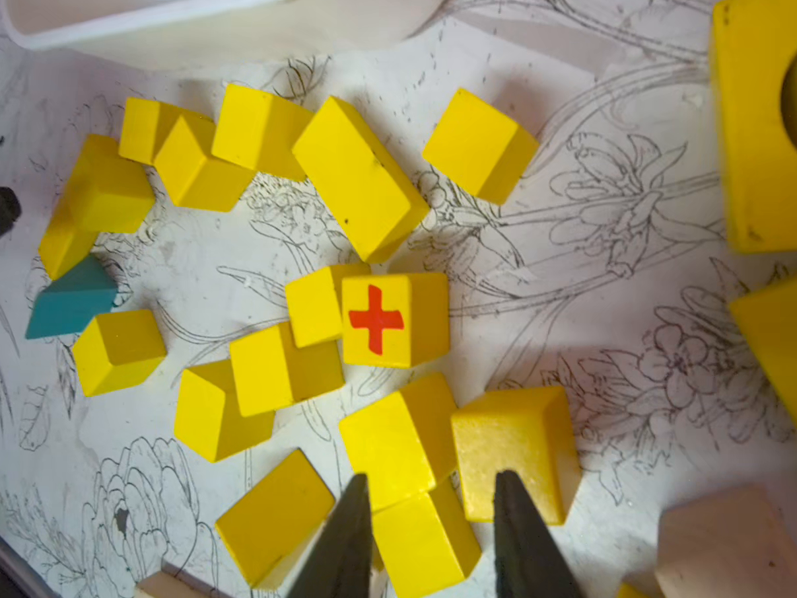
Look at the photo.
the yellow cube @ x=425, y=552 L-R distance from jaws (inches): left: 0.1
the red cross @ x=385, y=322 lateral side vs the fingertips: left
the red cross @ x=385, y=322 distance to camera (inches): 5.9
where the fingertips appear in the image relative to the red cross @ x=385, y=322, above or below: below
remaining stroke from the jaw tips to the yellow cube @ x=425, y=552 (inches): 1.3
